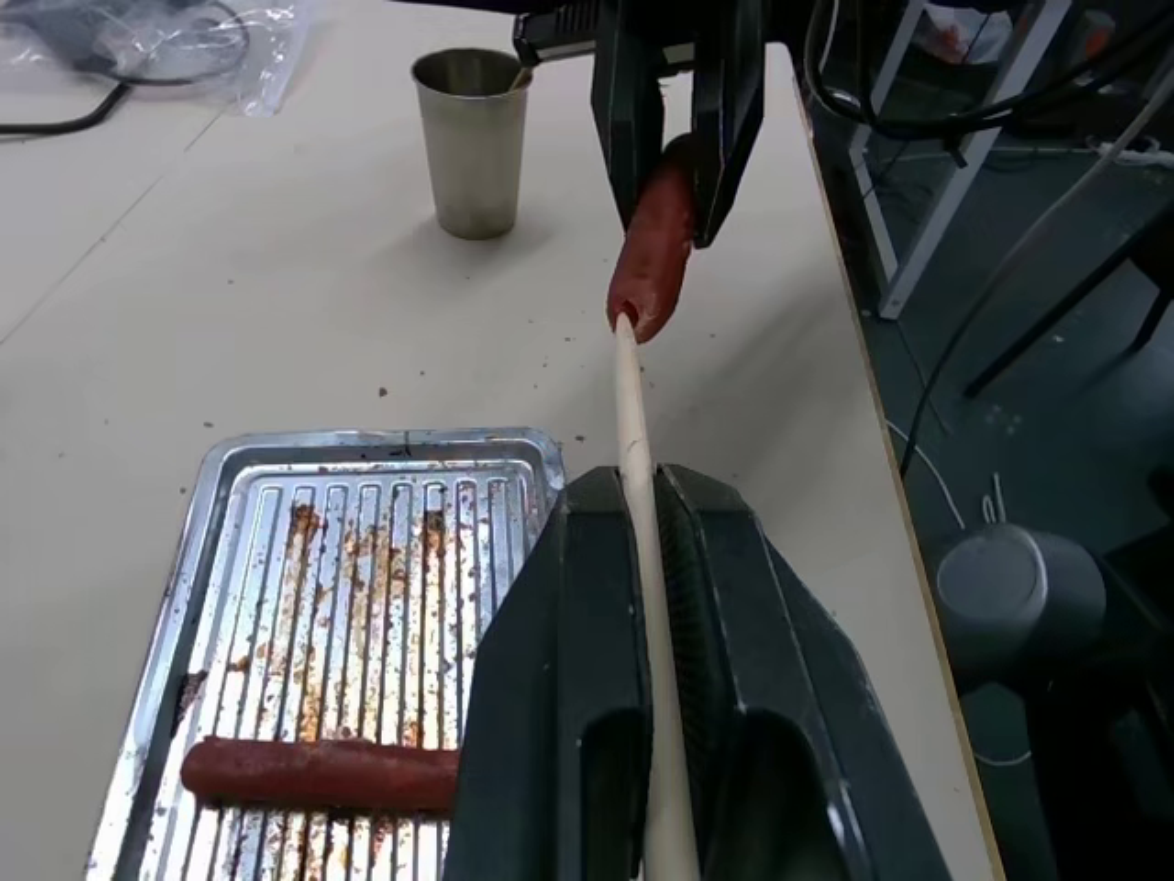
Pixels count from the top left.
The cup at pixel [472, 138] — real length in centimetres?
Approximately 10.2 centimeters.
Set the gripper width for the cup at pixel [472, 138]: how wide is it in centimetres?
Approximately 5.1 centimeters.
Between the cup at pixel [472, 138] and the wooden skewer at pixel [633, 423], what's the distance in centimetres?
Approximately 31.5 centimeters.
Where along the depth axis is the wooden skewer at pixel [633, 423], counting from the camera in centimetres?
Approximately 10.9 centimeters.
